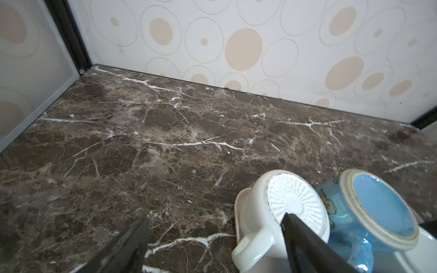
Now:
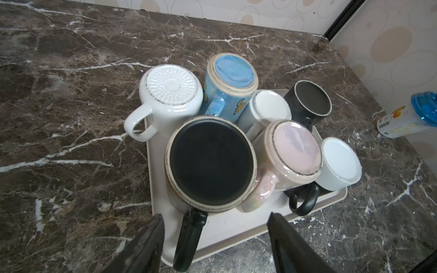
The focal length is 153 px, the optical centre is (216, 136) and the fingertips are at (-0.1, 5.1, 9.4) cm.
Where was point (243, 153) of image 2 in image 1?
out of view
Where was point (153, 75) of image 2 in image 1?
[272, 188]
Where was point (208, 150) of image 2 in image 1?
out of view
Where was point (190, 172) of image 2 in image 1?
out of view
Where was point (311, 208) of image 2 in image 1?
out of view
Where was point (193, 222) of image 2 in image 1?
out of view
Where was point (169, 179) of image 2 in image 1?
out of view
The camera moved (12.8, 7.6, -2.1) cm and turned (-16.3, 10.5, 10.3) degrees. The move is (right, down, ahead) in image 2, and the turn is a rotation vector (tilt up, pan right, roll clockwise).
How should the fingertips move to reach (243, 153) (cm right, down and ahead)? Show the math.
In image 1: out of view, so can't triangulate
Depth by eye ≈ 17.7 cm
Right of the camera ≈ 3.1 cm
Down from the camera ≈ 1.8 cm
From the fingertips = (right, down, depth) − fingertips = (3.1, 1.8, 17.7) − (-0.1, 5.1, 9.4) = (3.2, -3.3, 8.3) cm
Between the fingers? no
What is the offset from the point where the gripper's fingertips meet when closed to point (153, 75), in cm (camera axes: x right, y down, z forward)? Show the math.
In image 1: (272, 188)
Lens distortion: small
Corrected for the turn = (272, 188) rotated by (16.3, -10.5, -10.3) degrees = (244, 134)
Disparity in x = 244 − 153 = 91 px
Pixels from centre = 244 − 216 = 28 px
Depth = (focal length × move right − pixels from centre × move ahead) ÷ disparity = (153 × 12.8 − 28 × (-2.1)) ÷ 91 = (1958.4 − (-58.8)) ÷ 91 = 2017.2 ÷ 91 = 22.2 cm
Right of the camera ≈ -9.1 cm
Down from the camera ≈ -8.3 cm
From the fingertips = (right, down, depth) − fingertips = (-9.1, -8.3, 22.2) − (-0.1, 5.1, 9.4) = (-9.0, -13.4, 12.8) cm
Between the fingers? no
